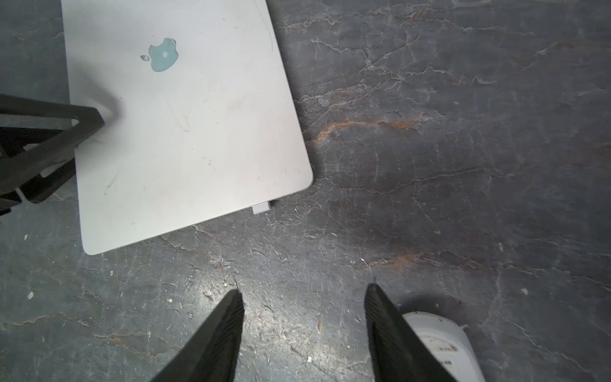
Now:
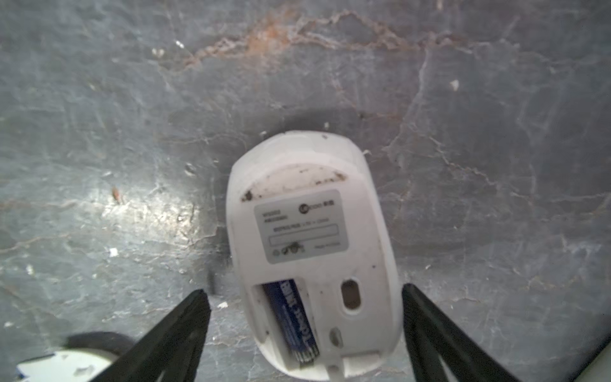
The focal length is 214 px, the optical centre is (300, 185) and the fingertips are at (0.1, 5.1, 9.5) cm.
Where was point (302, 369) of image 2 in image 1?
out of view
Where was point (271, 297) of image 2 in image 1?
out of view
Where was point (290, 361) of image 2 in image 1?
out of view
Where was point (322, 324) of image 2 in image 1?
out of view
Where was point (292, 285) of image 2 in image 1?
out of view
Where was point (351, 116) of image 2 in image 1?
[453, 302]
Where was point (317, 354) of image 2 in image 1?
out of view
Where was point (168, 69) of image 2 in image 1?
[356, 269]
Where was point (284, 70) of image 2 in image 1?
[411, 274]
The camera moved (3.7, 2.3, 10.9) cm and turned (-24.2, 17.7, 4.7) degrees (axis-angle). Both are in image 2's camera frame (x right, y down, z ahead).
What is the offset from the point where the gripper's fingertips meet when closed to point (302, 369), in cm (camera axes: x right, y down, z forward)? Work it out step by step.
Match in image 1: out of view, so can't triangulate
Estimated depth ≈ 8.1 cm
Right of the camera ≈ 0.1 cm
Down from the camera ≈ 6.5 cm
Offset = (right, down, depth) - fingertips = (0.1, 6.5, 8.1) - (0.1, 5.1, 9.5) = (0.0, 1.4, -1.4) cm
Between the fingers? yes
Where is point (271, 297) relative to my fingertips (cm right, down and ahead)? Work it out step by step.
Match in image 1: out of view, so can't triangulate
Estimated depth ≈ 7.6 cm
Right of the camera ≈ -1.0 cm
Down from the camera ≈ 3.7 cm
Offset = (right, down, depth) - fingertips = (-1.0, 3.7, 7.6) - (0.1, 5.1, 9.5) = (-1.1, -1.4, -1.9) cm
Between the fingers? no
